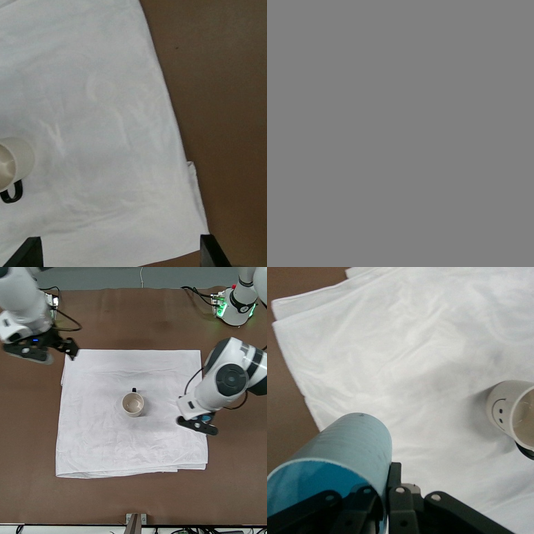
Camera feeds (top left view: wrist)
The lateral correction needed for the cloth seen at (90, 101) is to the left.
In this image, the depth of the cloth seen at (90, 101) is roughly 53.1 centimeters.
In the wrist camera frame, the gripper points at the cloth seen at (90, 101) by going up.
